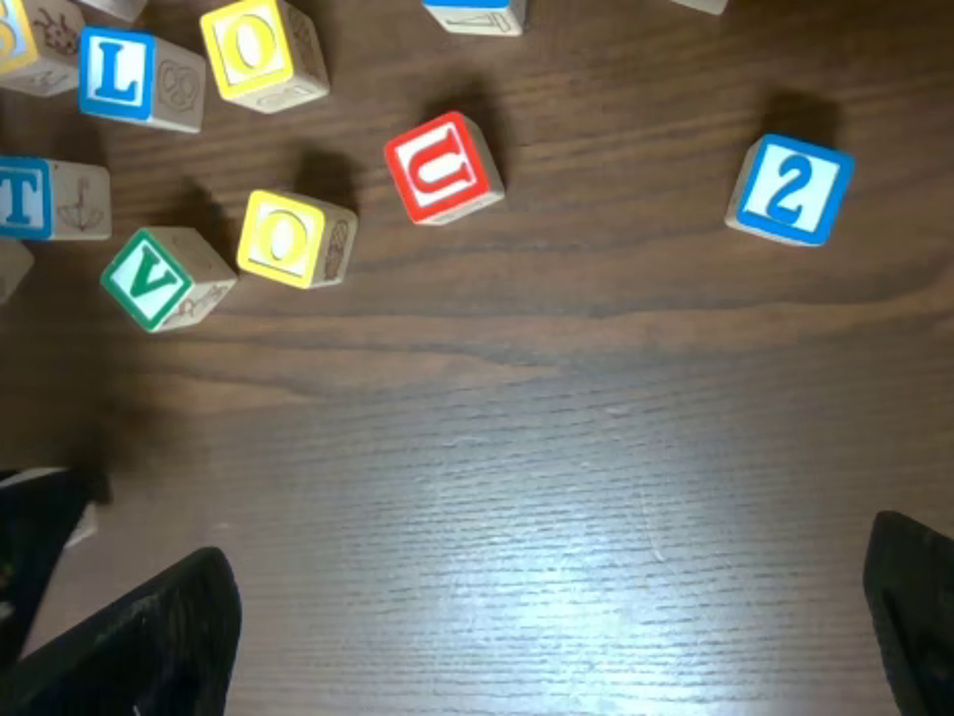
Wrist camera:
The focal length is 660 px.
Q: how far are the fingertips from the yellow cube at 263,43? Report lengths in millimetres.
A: 215 millimetres
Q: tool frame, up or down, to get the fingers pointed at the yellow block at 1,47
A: up
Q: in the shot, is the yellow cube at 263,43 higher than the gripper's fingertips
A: yes
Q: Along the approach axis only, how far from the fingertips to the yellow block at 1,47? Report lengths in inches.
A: 7.6 inches
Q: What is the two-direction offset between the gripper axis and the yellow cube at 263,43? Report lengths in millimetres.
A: left 94 millimetres / up 72 millimetres
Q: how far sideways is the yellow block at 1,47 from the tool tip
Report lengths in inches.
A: left 7.8 inches
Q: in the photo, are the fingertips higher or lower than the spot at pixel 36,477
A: lower
